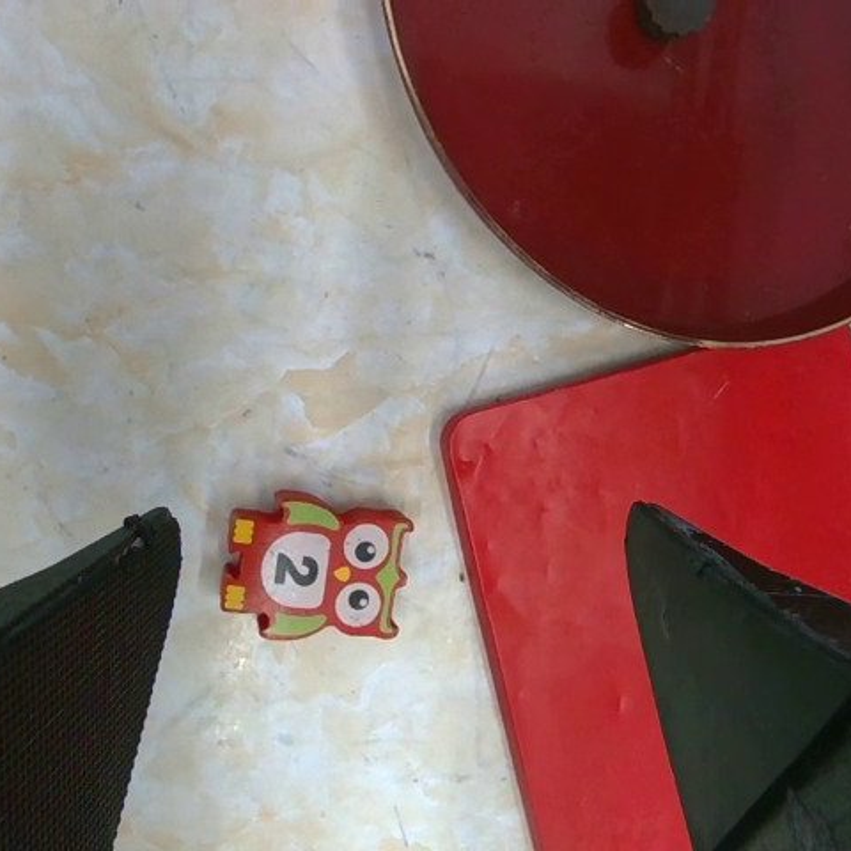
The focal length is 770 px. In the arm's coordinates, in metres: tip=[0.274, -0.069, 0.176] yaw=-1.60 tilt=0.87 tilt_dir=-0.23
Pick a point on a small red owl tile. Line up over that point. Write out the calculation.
Small red owl tile: at (314, 577)
Spot straight below the gripper: (307, 466)
Offset right in the picture ≈ 0.000 m
Offset up in the picture ≈ -0.041 m
Picture right, in the arm's axes = (cos(yaw), sin(yaw)) = (cos(-1.60), sin(-1.60)) = (-0.029, -1.000)
Picture up, in the arm's axes = (-sin(yaw), cos(yaw)) = (1.000, -0.029)
Move = offset right × picture right + offset up × picture up = 0.000 × (-0.029, -1.000) + (-0.041) × (1.000, -0.029) = (-0.041, 0.001) m
New position = tip + move = (0.274, -0.069) + (-0.041, 0.001) = (0.233, -0.068) m
Distance to move = √((-0.041)² + 0.001²) = 0.041 m
Lined up already (within 0.02 m)? 0.041 ≥ 0.02, so no
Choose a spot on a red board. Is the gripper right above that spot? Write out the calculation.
Red board: at (720, 435)
Spot straight below the gripper: (307, 466)
Offset right in the picture ≈ 0.182 m
Offset up in the picture ≈ 0.011 m
Picture right, in the arm's axes = (cos(yaw), sin(yaw)) = (cos(-1.60), sin(-1.60)) = (-0.029, -1.000)
Picture up, in the arm's axes = (-sin(yaw), cos(yaw)) = (1.000, -0.029)
Move = offset right × picture right + offset up × picture up = 0.182 × (-0.029, -1.000) + 0.011 × (1.000, -0.029) = (0.006, -0.182) m
New position = tip + move = (0.274, -0.069) + (0.006, -0.182) = (0.280, -0.251) m
Distance to move = √(0.006² + (-0.182)²) = 0.182 m
Lined up (within 0.02 m)? 0.182 ≥ 0.02, so no
